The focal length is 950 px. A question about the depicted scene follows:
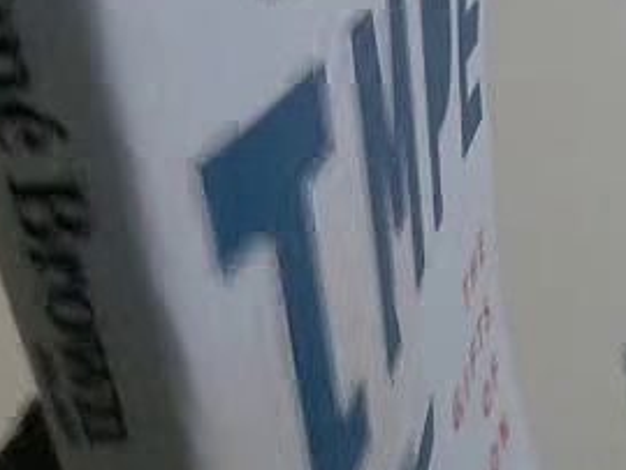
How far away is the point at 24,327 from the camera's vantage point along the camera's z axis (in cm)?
6.4

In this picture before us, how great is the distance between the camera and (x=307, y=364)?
0.080 metres

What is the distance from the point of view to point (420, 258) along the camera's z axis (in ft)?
0.395

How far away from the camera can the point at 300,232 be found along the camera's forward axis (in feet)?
0.255
